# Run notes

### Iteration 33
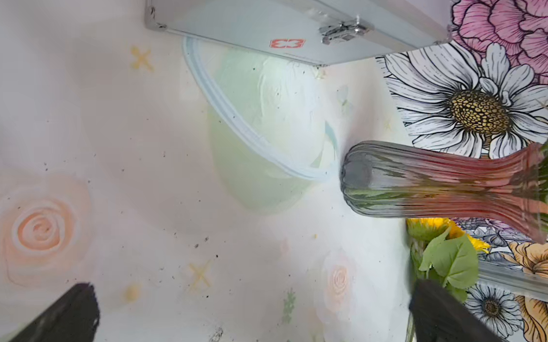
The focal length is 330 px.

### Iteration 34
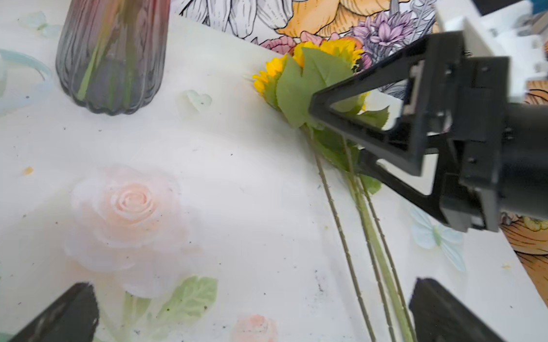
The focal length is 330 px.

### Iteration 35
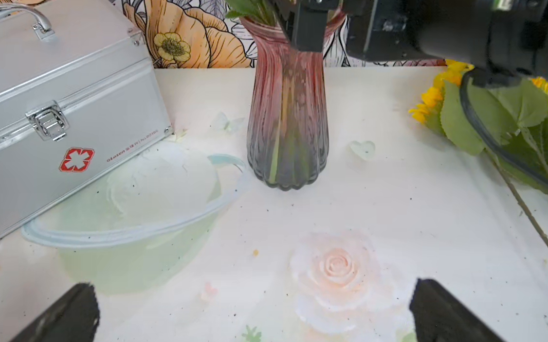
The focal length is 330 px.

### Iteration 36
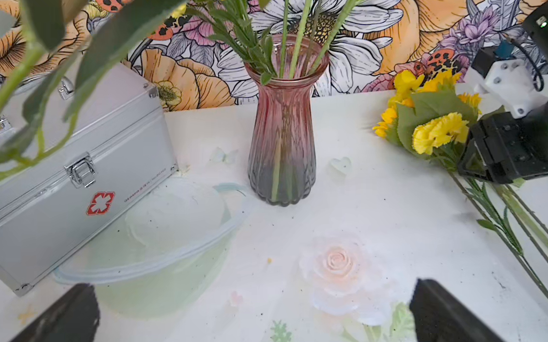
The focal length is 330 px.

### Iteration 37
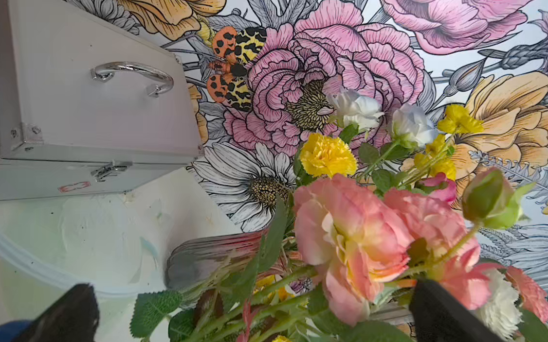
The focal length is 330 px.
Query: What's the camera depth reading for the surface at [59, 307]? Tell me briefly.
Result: Around 8.4cm.
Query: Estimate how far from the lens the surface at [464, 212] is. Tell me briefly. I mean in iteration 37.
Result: 20.0cm from the camera.
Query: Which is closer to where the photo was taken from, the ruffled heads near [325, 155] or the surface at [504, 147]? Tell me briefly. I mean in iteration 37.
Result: Going with the ruffled heads near [325, 155].
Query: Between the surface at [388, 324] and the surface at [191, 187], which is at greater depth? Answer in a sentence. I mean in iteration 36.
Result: The surface at [191, 187] is the farther one.
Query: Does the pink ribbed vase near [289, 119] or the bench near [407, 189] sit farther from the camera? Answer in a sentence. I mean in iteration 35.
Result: The bench is further away.
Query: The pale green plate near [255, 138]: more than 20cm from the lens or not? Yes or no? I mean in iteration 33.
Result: Yes.
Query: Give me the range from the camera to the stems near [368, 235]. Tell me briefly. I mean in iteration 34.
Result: Estimated at 41.1cm.
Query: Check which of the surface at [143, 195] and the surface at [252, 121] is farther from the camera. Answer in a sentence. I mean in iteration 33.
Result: It would be the surface at [252, 121].
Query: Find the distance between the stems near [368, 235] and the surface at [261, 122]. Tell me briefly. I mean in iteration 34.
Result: Estimated: 18.5cm.
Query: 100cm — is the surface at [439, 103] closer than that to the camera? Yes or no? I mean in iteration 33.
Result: Yes.
